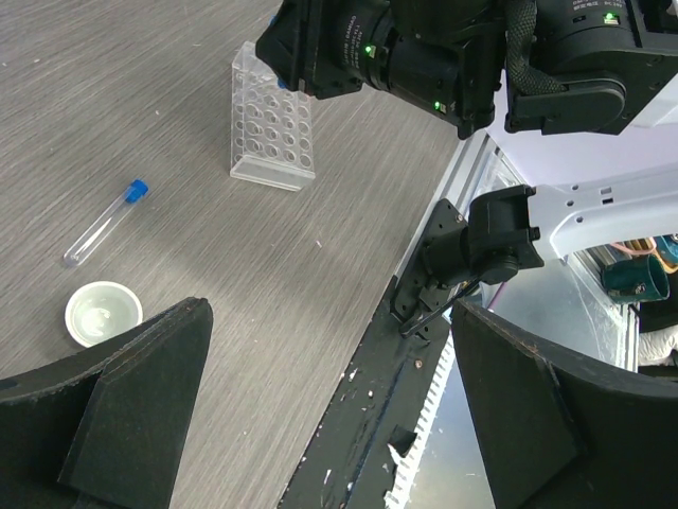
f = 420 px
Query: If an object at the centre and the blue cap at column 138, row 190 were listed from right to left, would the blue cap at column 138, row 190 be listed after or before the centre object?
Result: after
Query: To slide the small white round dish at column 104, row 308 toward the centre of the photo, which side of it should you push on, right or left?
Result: left
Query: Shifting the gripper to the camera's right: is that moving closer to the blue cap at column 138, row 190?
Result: no
